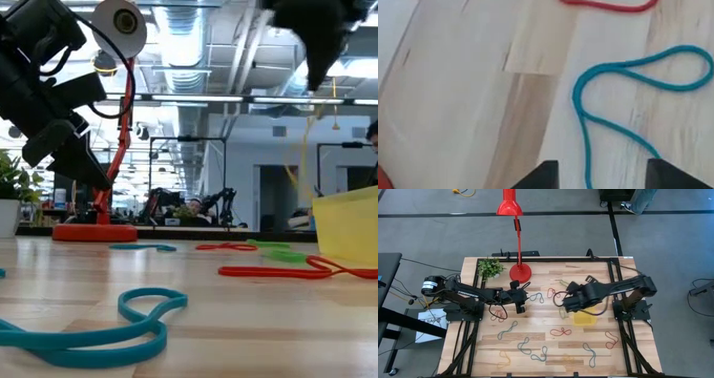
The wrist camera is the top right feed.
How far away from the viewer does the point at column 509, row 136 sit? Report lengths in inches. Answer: ~8.6in
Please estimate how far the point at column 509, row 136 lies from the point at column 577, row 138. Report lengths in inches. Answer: ~1.5in
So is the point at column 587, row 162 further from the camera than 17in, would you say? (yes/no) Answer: No
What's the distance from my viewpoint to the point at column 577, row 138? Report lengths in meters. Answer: ~0.202m
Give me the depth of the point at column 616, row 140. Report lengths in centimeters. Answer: ~19.3cm
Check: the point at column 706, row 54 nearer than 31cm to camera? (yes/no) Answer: Yes
